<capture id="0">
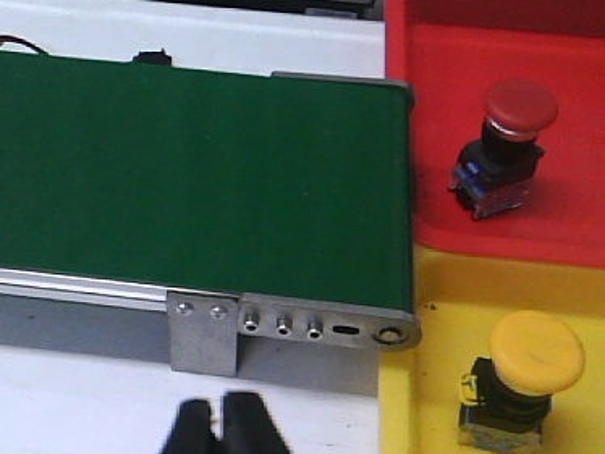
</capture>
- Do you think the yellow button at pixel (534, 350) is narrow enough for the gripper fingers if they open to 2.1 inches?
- Yes.
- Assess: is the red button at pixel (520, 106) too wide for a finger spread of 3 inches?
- No.
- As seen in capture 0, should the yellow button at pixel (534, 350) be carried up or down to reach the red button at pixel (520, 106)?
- Up.
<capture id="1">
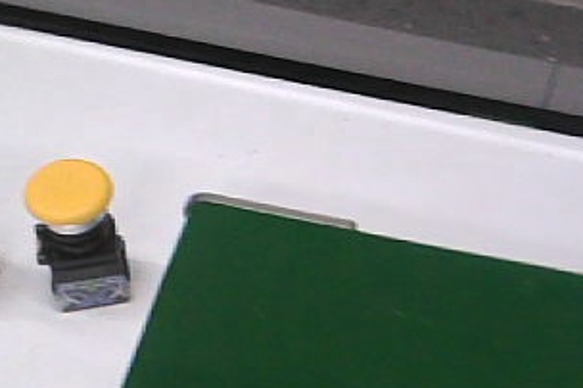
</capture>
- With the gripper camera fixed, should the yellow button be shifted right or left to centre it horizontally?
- Right.
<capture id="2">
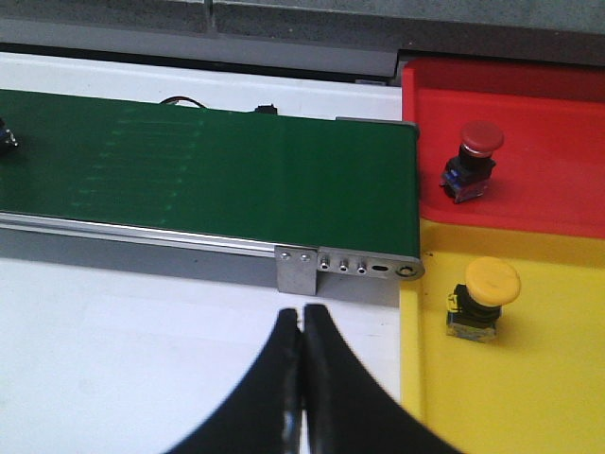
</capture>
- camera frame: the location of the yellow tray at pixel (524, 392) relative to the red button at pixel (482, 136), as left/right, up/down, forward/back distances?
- Right by 0.2 inches / down by 7.9 inches / back by 2.5 inches.
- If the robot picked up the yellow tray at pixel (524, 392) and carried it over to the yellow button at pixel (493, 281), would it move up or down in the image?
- Up.
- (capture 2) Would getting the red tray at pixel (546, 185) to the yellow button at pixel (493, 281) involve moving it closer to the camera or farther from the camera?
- Closer.
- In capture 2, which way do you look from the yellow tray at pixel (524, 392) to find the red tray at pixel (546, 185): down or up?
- Up.
